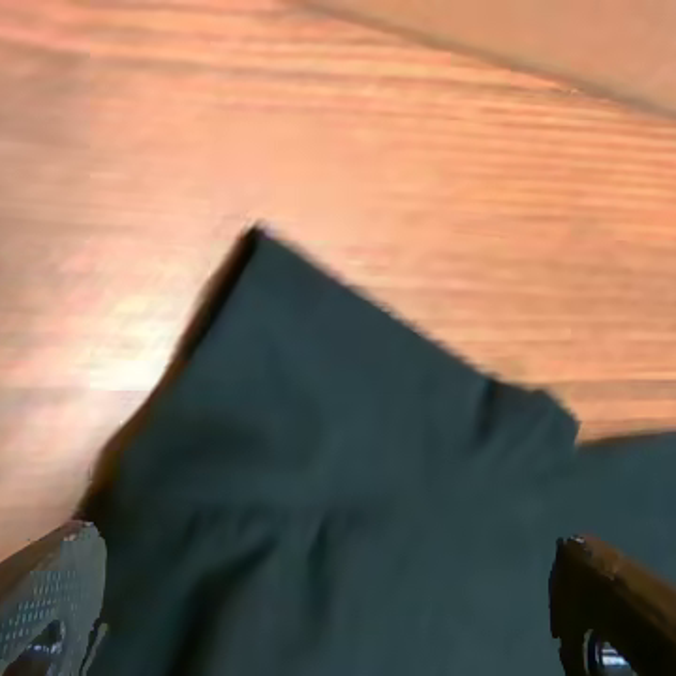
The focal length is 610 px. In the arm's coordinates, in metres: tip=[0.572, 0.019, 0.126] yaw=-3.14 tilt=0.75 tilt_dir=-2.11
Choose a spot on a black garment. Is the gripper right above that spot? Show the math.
Black garment: pixel (340, 500)
Going straight down, the gripper lands at: (163, 493)
Error right in the picture ~ 0.069 m
Error up in the picture ~ -0.005 m
Picture right, in the arm's axes = (cos(yaw), sin(yaw)) = (cos(-3.14), sin(-3.14)) = (-1.000, -0.002)
Picture up, in the arm's axes = (-sin(yaw), cos(yaw)) = (0.002, -1.000)
Move = error right * picture right + error up * picture up = 0.069 * (-1.000, -0.002) + (-0.005) * (0.002, -1.000) = (-0.069, 0.005) m
Goal = tip + move = (0.572, 0.019) + (-0.069, 0.005) = (0.503, 0.024) m
Length of the move = sqrt((-0.069)**2 + 0.005**2) = 0.069 m
Lined up (within 0.02 m)? 0.069 >= 0.02, so no
